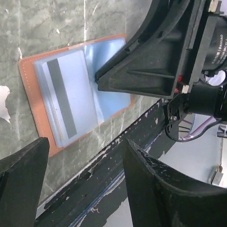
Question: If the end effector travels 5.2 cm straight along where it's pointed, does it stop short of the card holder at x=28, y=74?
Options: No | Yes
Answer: Yes

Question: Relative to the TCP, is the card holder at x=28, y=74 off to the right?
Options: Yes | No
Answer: No

